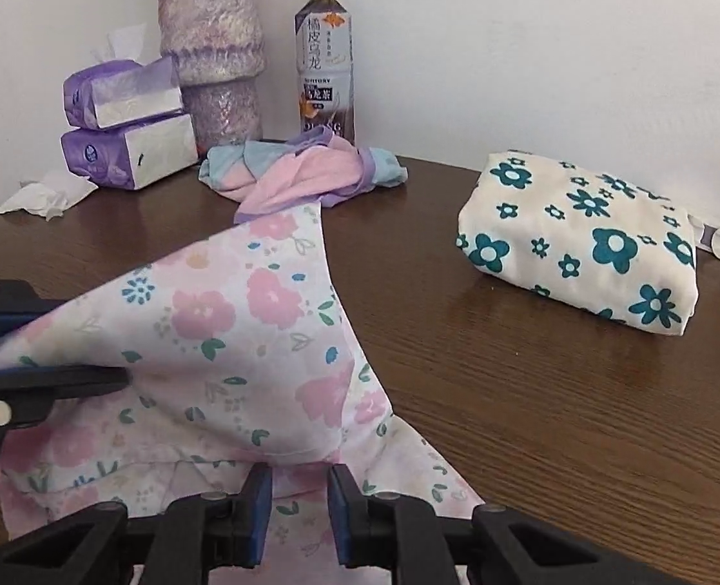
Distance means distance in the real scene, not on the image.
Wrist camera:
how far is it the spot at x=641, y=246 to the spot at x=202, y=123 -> 501 millimetres
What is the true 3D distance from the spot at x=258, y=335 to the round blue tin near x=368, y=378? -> not in frame
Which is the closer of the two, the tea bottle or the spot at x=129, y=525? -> the spot at x=129, y=525
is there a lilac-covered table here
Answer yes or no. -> no
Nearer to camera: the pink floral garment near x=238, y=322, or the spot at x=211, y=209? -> the pink floral garment near x=238, y=322
